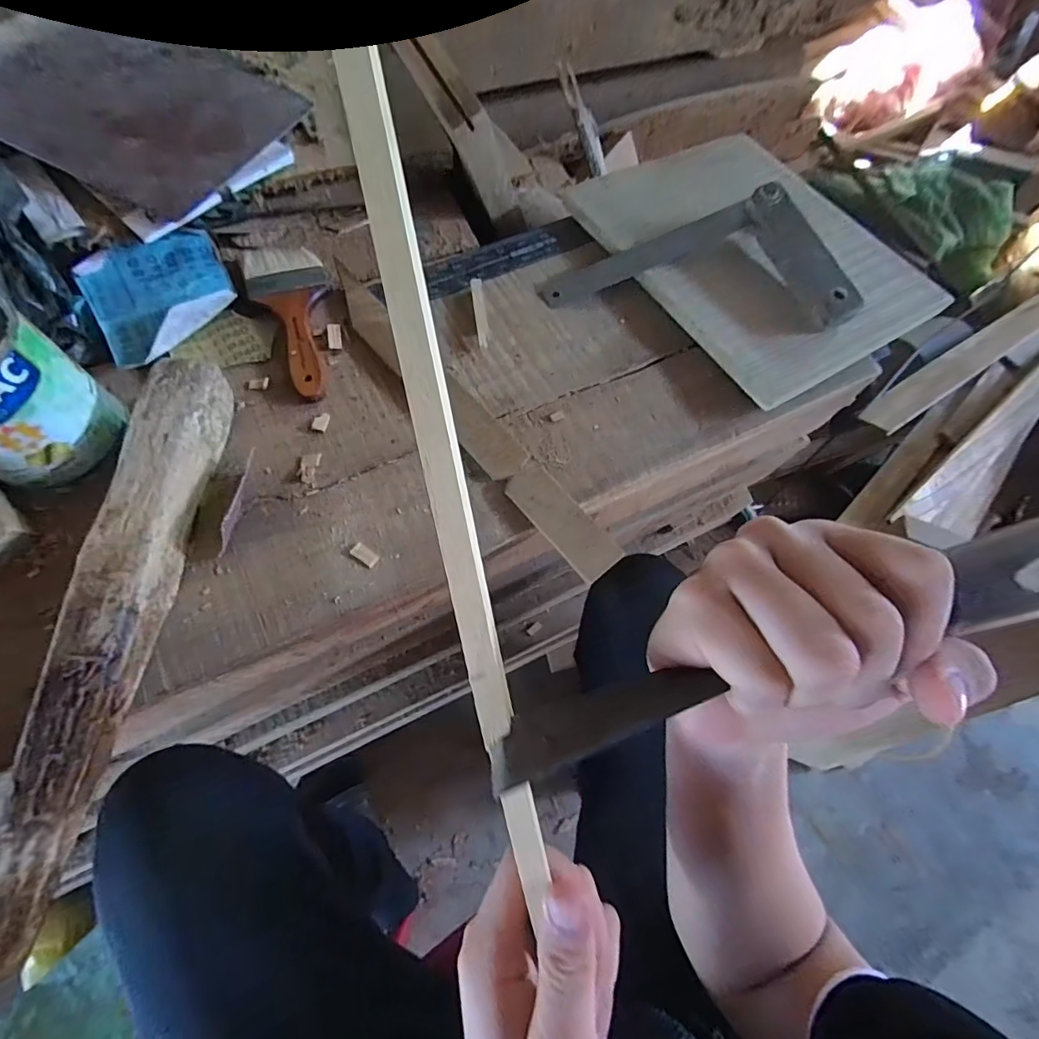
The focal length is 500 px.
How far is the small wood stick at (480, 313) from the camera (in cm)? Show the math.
Endpoints: (475, 278), (485, 347)
True span ≈ 6.6 cm
Apparent span = √((485 − 475)² + (347 − 278)²) = 70 px
Distance from the camera = focal length × true span / apparent span = 500 × 6.6 / 70 = 47.1 cm
